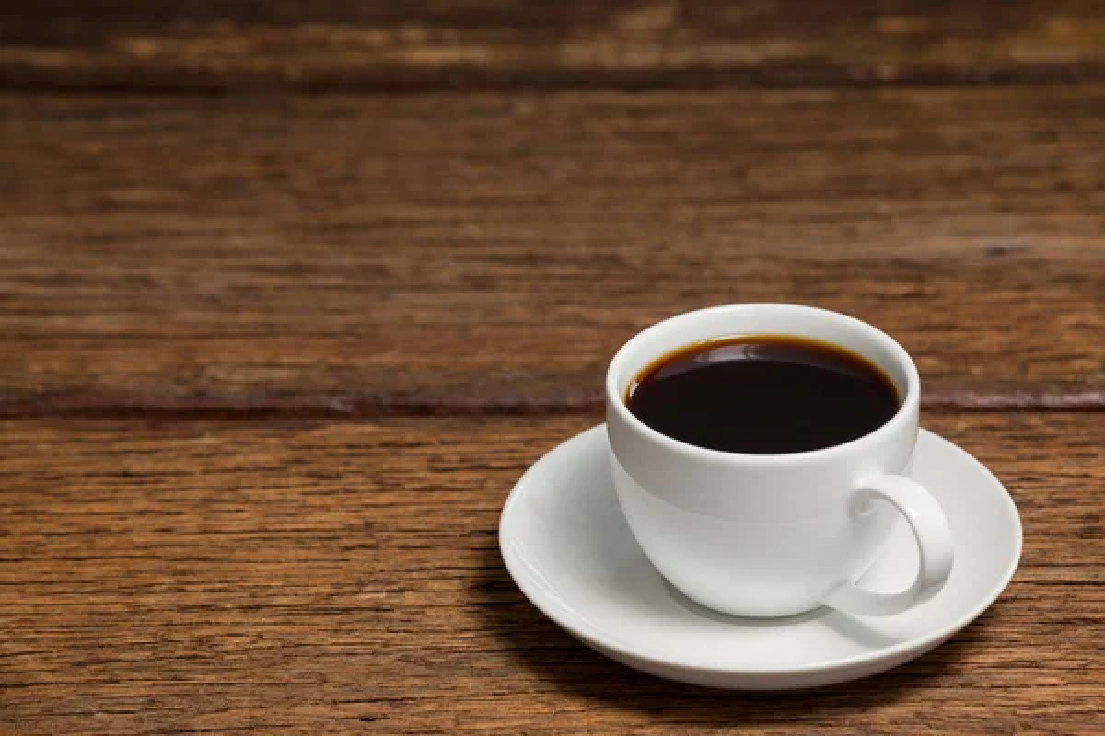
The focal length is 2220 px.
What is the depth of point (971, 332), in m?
0.810
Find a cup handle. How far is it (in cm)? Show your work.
Location: (927, 549)
Edge pixels: (881, 615), (921, 486)
Apparent size = sqrt((921 - 881)**2 + (615 - 486)**2) = 135 px
Physical size ~ 3.6 cm
Depth = focal length * physical size / apparent size = 2220 * 3.6 / 135 = 59.2 cm
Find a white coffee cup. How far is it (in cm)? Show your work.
Location: (776, 495)
Edge pixels: (606, 403), (949, 569)
Apparent size = sqrt((949 - 606)**2 + (569 - 403)**2) = 381 px
Physical size ~ 10.3 cm
Depth = focal length * physical size / apparent size = 2220 * 10.3 / 381 = 60.0 cm
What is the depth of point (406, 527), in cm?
69.4
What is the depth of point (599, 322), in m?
0.833
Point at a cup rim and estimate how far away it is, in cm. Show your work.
Location: (776, 457)
Edge pixels: (606, 391), (919, 391)
Apparent size = 919 - 606 = 313 px
Physical size ~ 8.7 cm
Depth = focal length * physical size / apparent size = 2220 * 8.7 / 313 = 61.7 cm
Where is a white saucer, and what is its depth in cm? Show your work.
Location: (732, 650)
Edge pixels: (511, 573), (1004, 587)
Apparent size = sqrt((1004 - 511)**2 + (587 - 573)**2) = 493 px
Physical size ~ 14.0 cm
Depth = focal length * physical size / apparent size = 2220 * 14.0 / 493 = 63.0 cm
